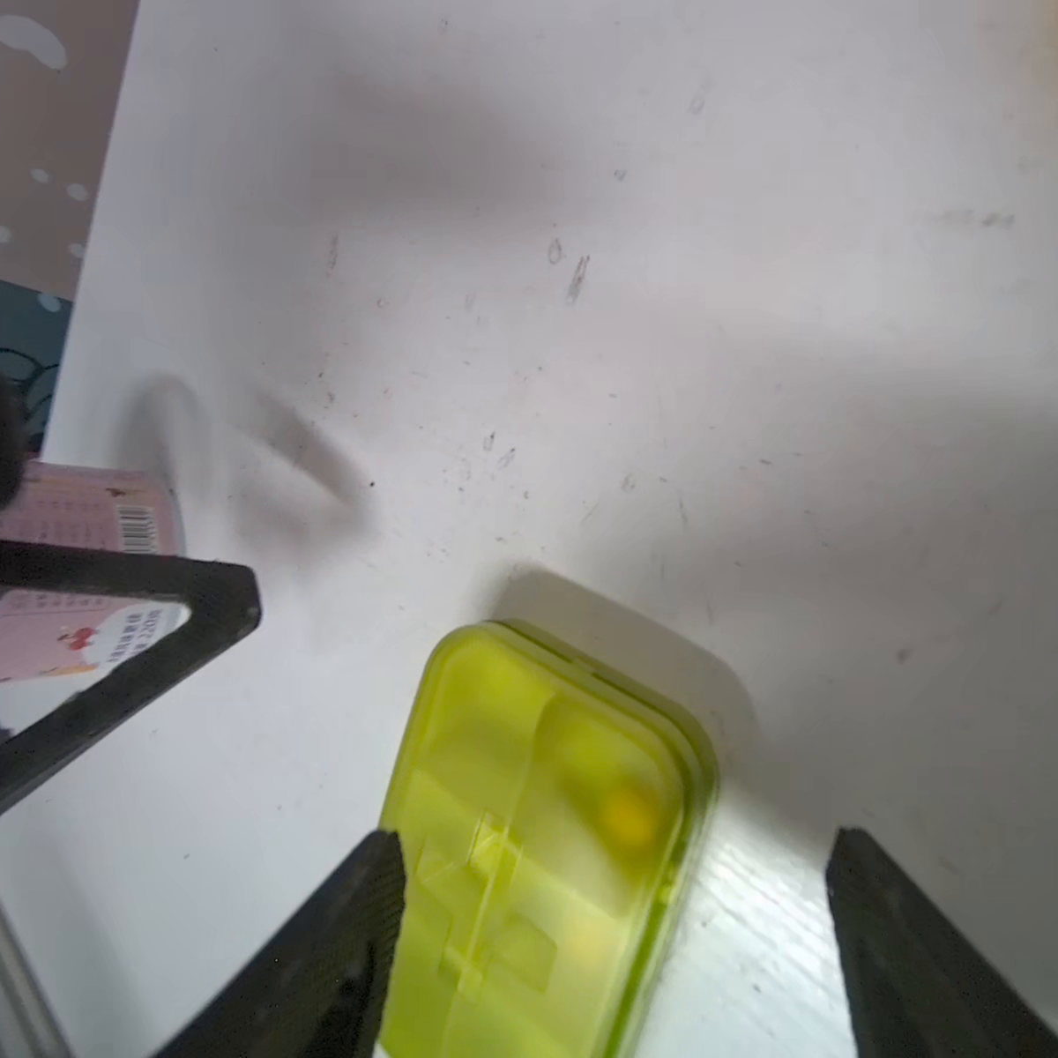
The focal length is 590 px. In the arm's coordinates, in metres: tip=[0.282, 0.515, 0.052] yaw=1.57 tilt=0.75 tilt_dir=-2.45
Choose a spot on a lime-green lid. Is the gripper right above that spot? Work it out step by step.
Lime-green lid: at (553, 780)
Going straight down, the gripper lands at: (665, 825)
Error right in the picture ≈ -0.023 m
Error up in the picture ≈ 0.004 m
Picture right, in the arm's axes = (cos(yaw), sin(yaw)) = (cos(1.57), sin(1.57)) = (0.001, 1.000)
Picture up, in the arm's axes = (-sin(yaw), cos(yaw)) = (-1.000, 0.001)
Move = error right × picture right + error up × picture up = -0.023 × (0.001, 1.000) + 0.004 × (-1.000, 0.001) = (-0.004, -0.023) m
Target = tip + move = (0.282, 0.515) + (-0.004, -0.023) = (0.278, 0.492) m
Length of the move = √((-0.004)² + (-0.023)²) = 0.023 m
Lined up (within 0.02 m)? 0.023 ≥ 0.02, so no
